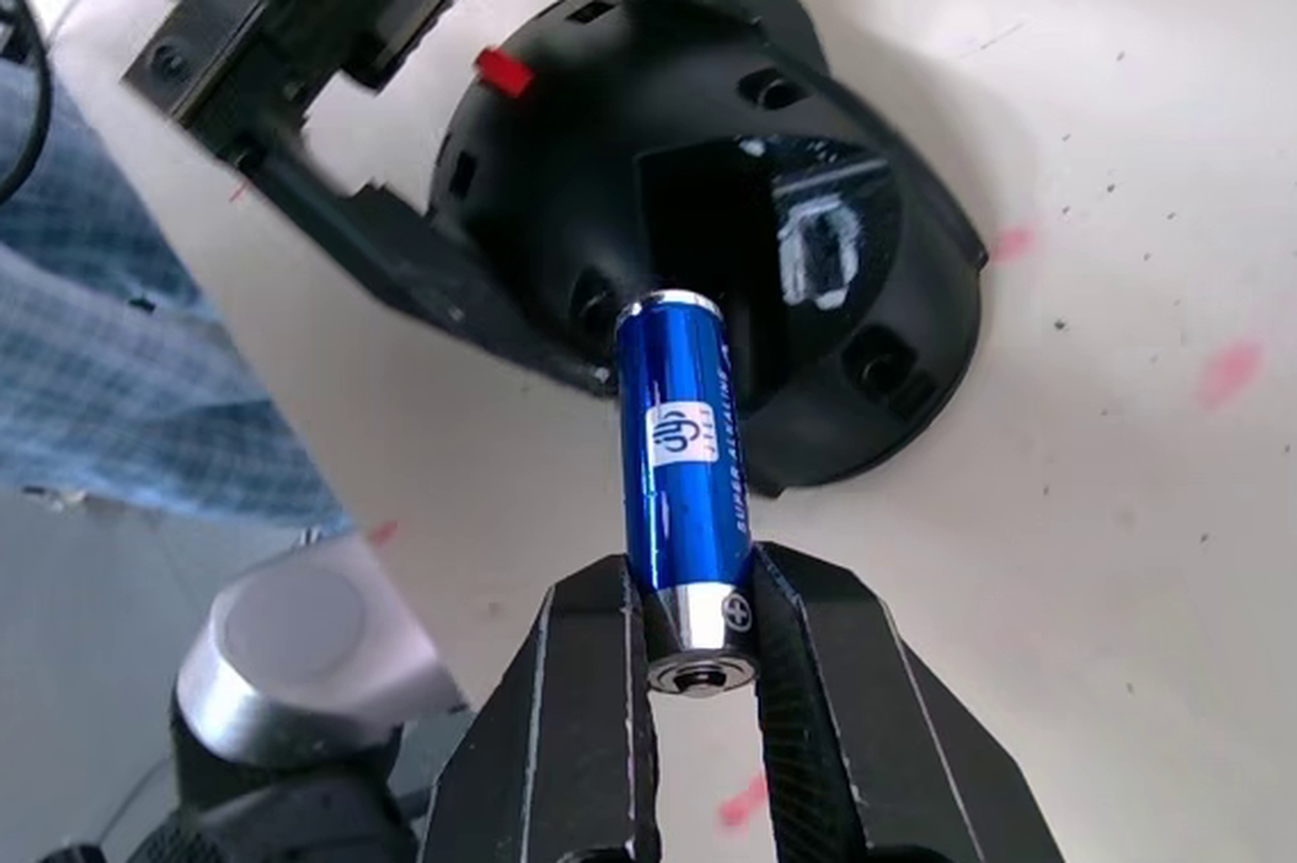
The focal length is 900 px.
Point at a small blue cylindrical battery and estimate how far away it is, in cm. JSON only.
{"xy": [683, 482], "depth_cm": 10.2}
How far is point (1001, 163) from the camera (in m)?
0.140
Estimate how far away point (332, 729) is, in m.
0.350
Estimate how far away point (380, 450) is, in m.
0.198
